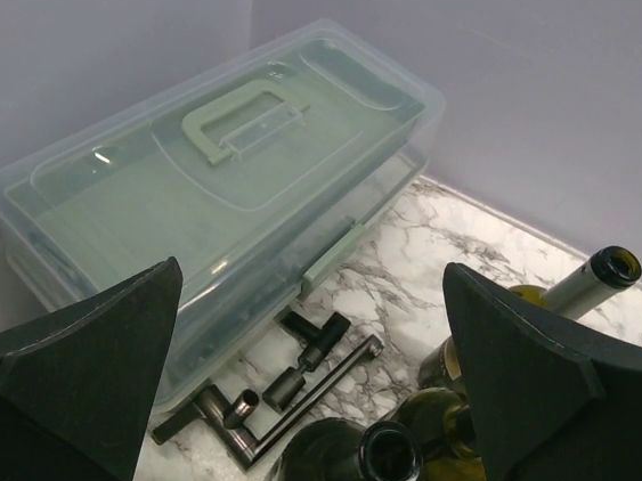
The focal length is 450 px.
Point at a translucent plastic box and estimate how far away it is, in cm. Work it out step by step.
Location: (253, 171)
Edge pixels: (154, 97), (316, 286)
Span in pixels = sqrt((316 - 154)^2 + (286 - 97)^2) = 249 px
True span: about 22.6 cm
Depth = focal length * true span / span in pixels = 450 * 22.6 / 249 = 40.8 cm
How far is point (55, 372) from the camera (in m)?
0.08
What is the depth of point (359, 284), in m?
0.58
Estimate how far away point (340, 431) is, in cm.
26.7
